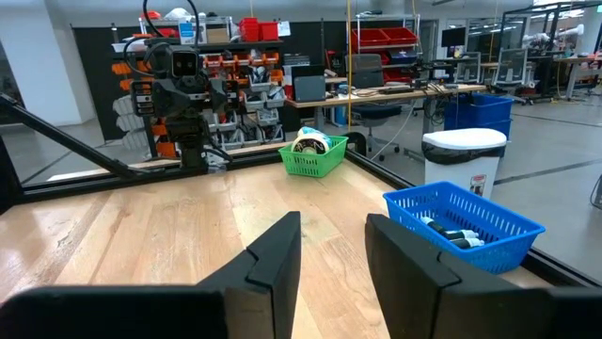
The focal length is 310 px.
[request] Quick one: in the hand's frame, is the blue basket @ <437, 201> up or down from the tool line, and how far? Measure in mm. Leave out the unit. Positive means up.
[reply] -144
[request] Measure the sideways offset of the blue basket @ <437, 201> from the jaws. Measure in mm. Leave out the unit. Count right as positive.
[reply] 190
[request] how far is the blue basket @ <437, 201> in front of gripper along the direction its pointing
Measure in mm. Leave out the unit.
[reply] 311
